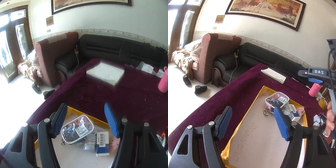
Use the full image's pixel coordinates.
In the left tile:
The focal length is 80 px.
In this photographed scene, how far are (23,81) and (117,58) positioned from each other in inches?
89.80

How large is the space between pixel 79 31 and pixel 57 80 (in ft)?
3.74

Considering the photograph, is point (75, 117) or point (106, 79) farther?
point (106, 79)

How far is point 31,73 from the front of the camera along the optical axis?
1.43m

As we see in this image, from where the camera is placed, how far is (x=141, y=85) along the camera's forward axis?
0.36m

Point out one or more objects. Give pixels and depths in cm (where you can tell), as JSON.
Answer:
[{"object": "pink-sleeved bottle", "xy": [167, 80]}, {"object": "pouch", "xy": [78, 130], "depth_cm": 18.7}]

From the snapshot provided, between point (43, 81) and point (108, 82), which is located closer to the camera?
point (108, 82)

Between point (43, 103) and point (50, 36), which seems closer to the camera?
point (43, 103)

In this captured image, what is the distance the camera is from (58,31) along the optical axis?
5.354ft

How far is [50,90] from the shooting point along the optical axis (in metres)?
1.31

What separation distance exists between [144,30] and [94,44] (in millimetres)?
1000

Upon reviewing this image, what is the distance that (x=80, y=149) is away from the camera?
176 millimetres

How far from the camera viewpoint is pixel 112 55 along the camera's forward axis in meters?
1.19

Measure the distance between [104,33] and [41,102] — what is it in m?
1.73

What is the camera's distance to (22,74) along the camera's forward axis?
198.6 cm

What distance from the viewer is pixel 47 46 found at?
96.4 cm

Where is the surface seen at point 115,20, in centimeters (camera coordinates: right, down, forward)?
(55.8, -115.3, 101.3)

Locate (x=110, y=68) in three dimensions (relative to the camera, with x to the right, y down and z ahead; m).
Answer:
(0.169, -0.098, 0.488)
